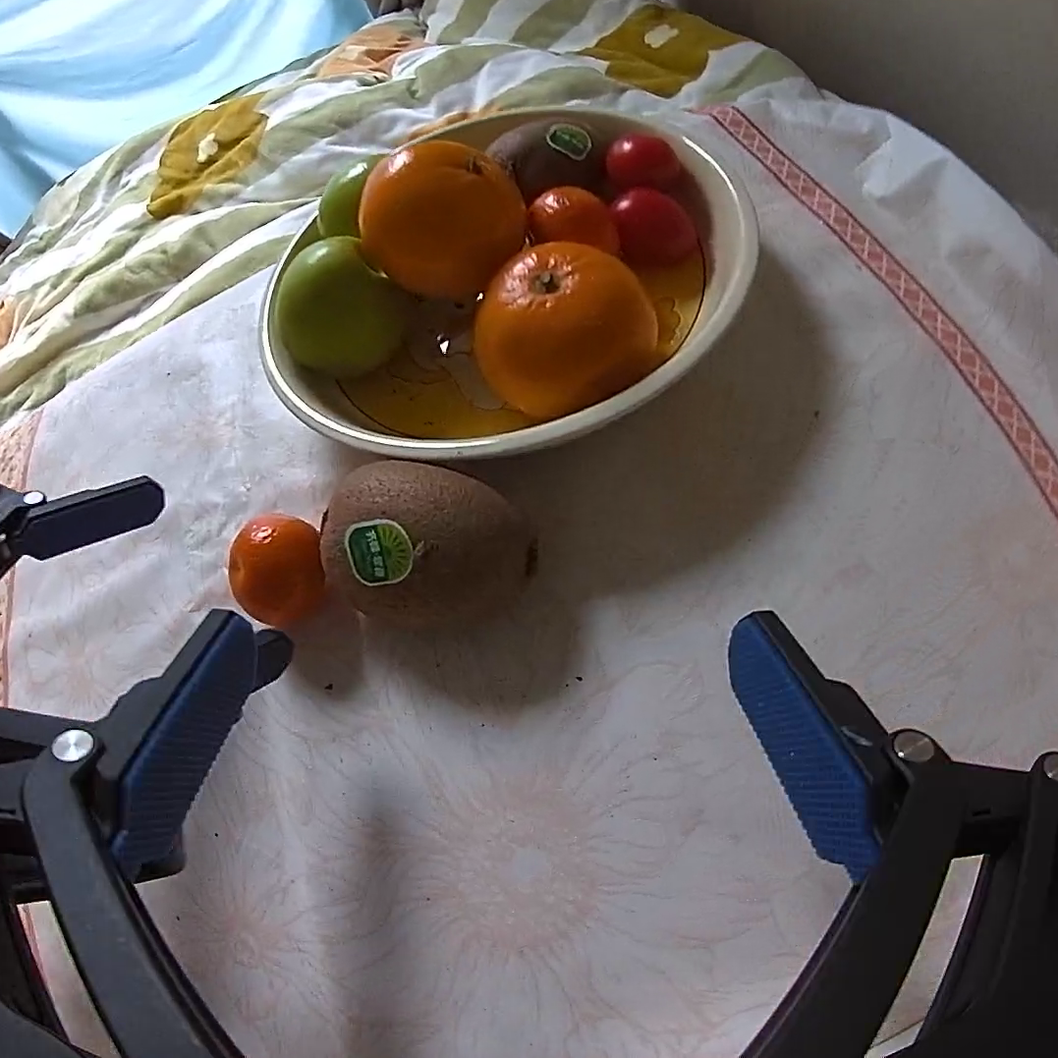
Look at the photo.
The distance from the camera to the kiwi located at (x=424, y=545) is 15.7 cm.
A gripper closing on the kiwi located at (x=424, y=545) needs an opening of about 6.2 cm.
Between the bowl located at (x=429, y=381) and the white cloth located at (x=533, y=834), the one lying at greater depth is the bowl.
